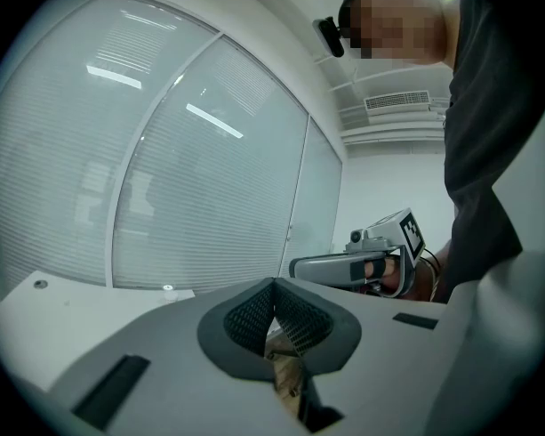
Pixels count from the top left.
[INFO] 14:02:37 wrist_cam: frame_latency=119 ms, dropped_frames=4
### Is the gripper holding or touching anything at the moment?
Something brownish is visible between the jaws, but it's not clear whether they are gripping it.

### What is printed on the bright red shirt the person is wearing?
The shirt is dark, not red.

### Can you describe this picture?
A fisheye view from a gripper shows its grey body and dark textured jaws, with a person in dark clothing on the right holding another device, and large glass panels with blinds on the left.

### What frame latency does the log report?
119 ms

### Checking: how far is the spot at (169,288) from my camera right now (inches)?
It's roughly 20.0 inches from the lens.

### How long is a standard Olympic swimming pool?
50 metres

